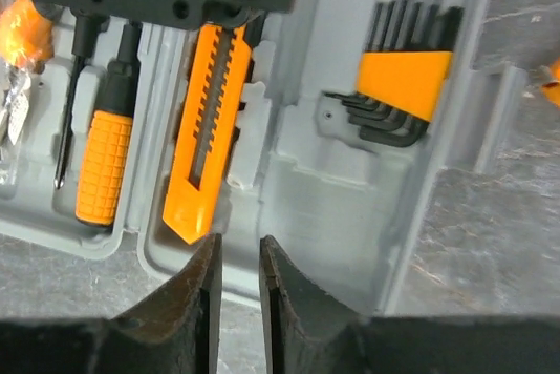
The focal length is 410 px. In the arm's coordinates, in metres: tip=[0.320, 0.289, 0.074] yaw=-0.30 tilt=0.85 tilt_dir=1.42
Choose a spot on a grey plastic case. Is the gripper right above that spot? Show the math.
Grey plastic case: at (342, 200)
Where the gripper would land: (258, 227)
Gap right in the picture ≈ 0.041 m
Gap up in the picture ≈ 0.013 m
Picture right, in the arm's axes = (cos(yaw), sin(yaw)) = (cos(-0.30), sin(-0.30)) = (0.955, -0.296)
Picture up, in the arm's axes = (-sin(yaw), cos(yaw)) = (0.296, 0.955)
Move = gap right × picture right + gap up × picture up = 0.041 × (0.955, -0.296) + 0.013 × (0.296, 0.955) = (0.043, 0.000) m
Goal = tip + move = (0.320, 0.289) + (0.043, 0.000) = (0.363, 0.289) m
Distance to move = √(0.043² + 0.000²) = 0.043 m
Lined up (within 0.02 m)? 0.043 ≥ 0.02, so no
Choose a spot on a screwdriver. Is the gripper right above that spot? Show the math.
Screwdriver: at (106, 150)
Where the gripper would land: (258, 227)
Gap right in the picture ≈ -0.069 m
Gap up in the picture ≈ 0.037 m
Picture right, in the arm's axes = (cos(yaw), sin(yaw)) = (cos(-0.30), sin(-0.30)) = (0.955, -0.296)
Picture up, in the arm's axes = (-sin(yaw), cos(yaw)) = (0.296, 0.955)
Move = gap right × picture right + gap up × picture up = -0.069 × (0.955, -0.296) + 0.037 × (0.296, 0.955) = (-0.055, 0.056) m
Goal = tip + move = (0.320, 0.289) + (-0.055, 0.056) = (0.265, 0.345) m
Distance to move = √((-0.055)² + 0.056²) = 0.078 m
Lined up (within 0.02 m)? 0.078 ≥ 0.02, so no
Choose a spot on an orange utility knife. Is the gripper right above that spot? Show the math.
Orange utility knife: at (220, 68)
Where the gripper would land: (258, 227)
Gap right in the picture ≈ -0.014 m
Gap up in the picture ≈ 0.072 m
Picture right, in the arm's axes = (cos(yaw), sin(yaw)) = (cos(-0.30), sin(-0.30)) = (0.955, -0.296)
Picture up, in the arm's axes = (-sin(yaw), cos(yaw)) = (0.296, 0.955)
Move = gap right × picture right + gap up × picture up = -0.014 × (0.955, -0.296) + 0.072 × (0.296, 0.955) = (0.008, 0.073) m
Goal = tip + move = (0.320, 0.289) + (0.008, 0.073) = (0.328, 0.362) m
Distance to move = √(0.008² + 0.073²) = 0.073 m
Lined up (within 0.02 m)? 0.073 ≥ 0.02, so no
